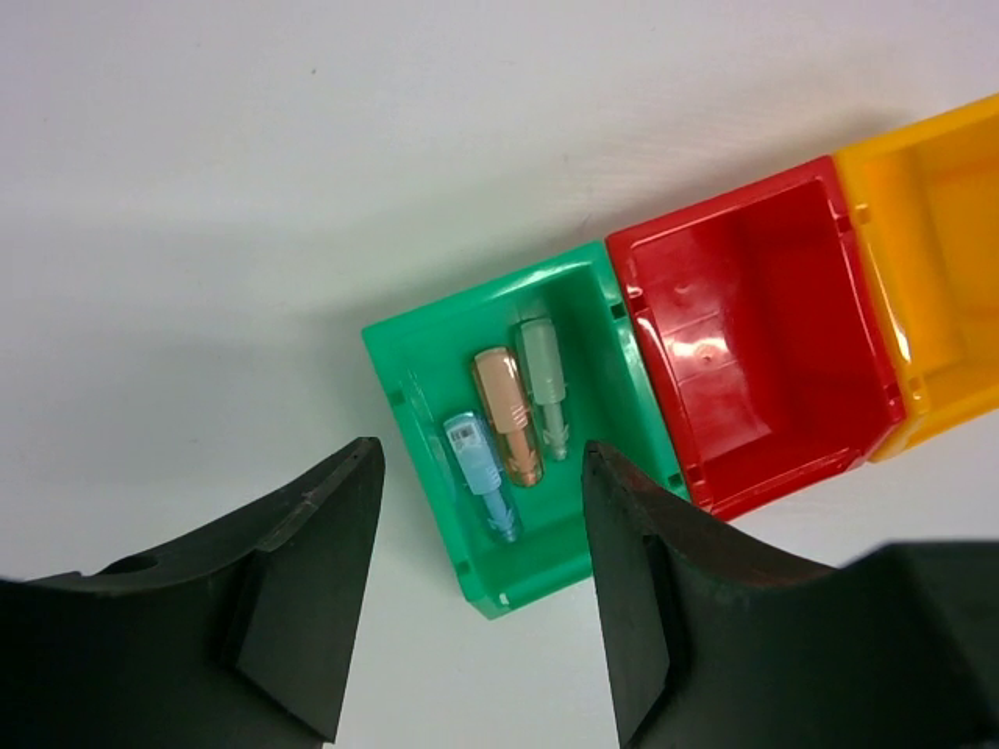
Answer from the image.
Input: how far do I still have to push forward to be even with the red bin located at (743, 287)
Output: Around 19.5 cm
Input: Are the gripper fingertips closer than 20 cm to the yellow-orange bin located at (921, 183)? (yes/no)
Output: No
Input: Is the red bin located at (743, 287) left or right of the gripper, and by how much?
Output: Right by 15.1 cm
